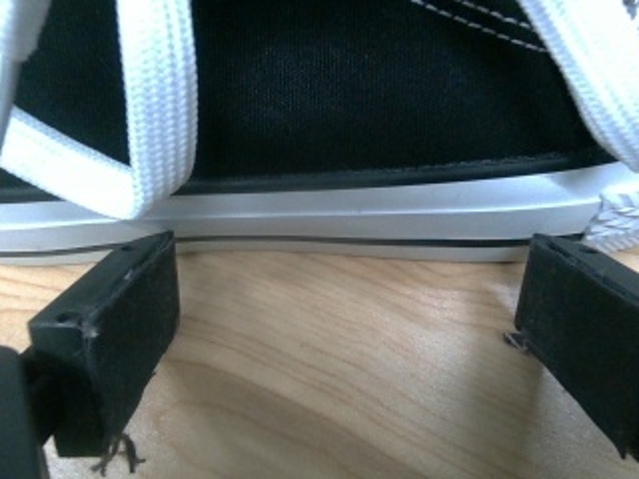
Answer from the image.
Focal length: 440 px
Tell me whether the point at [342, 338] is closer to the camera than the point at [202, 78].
No
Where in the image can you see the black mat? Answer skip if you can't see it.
skip
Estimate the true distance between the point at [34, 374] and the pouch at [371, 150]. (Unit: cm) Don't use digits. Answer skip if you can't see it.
skip
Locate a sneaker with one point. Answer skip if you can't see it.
[332, 130]
